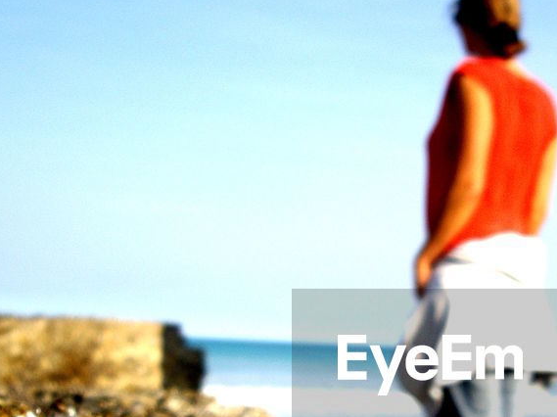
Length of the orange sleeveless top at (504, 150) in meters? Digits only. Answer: 0.53
